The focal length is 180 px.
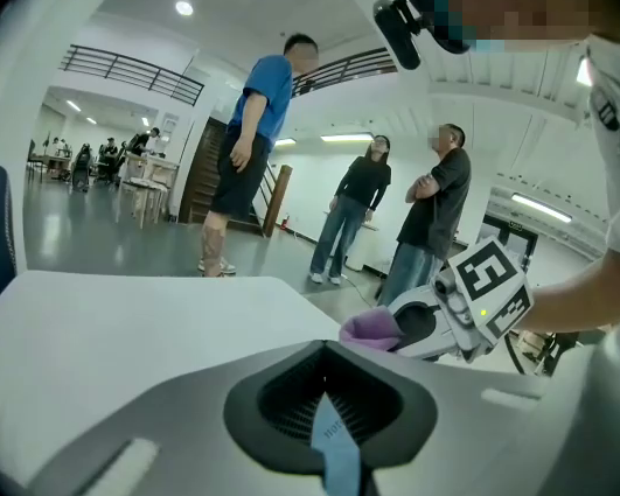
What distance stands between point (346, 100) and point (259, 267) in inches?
117.65

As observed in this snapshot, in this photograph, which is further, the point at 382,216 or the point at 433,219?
the point at 382,216

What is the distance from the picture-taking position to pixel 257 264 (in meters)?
1.712

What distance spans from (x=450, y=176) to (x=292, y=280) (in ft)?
4.688

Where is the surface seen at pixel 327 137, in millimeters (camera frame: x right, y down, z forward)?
(327, -2240, 3218)

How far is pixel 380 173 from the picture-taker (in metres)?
1.549

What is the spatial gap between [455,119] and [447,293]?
3052 millimetres

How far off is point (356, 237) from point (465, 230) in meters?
1.708

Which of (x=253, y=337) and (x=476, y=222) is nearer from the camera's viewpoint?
(x=253, y=337)

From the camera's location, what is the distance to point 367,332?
19.0 centimetres

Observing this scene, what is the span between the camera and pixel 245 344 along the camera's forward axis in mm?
246

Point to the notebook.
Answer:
(340, 465)

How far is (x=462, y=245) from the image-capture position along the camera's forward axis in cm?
199.5

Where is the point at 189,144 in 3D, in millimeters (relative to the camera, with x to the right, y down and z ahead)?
(-1606, -1376, 1924)

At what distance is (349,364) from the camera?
0.072 m

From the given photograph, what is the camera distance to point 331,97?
2.513m

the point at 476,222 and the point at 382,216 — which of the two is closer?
the point at 476,222

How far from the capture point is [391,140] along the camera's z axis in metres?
2.885
